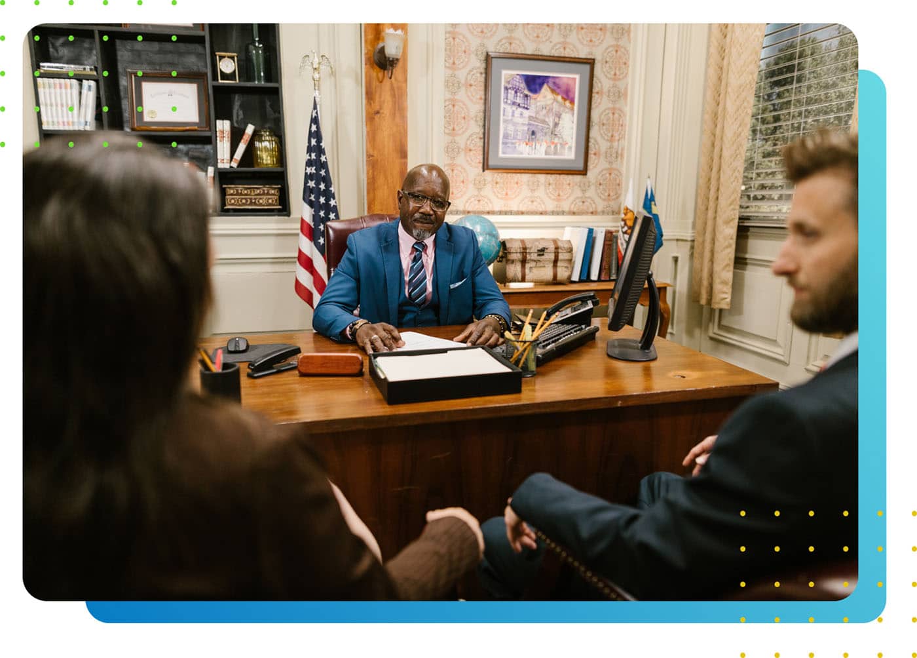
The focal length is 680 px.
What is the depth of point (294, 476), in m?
0.910
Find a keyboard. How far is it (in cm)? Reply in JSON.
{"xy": [559, 341], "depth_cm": 166.3}
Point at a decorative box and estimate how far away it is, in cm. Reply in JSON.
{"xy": [536, 261], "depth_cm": 292.7}
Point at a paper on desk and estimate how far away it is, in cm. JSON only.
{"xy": [439, 366], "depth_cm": 139.4}
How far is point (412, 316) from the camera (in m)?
1.958
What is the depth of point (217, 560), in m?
0.919
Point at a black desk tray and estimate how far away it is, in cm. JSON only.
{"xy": [445, 384], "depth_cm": 132.2}
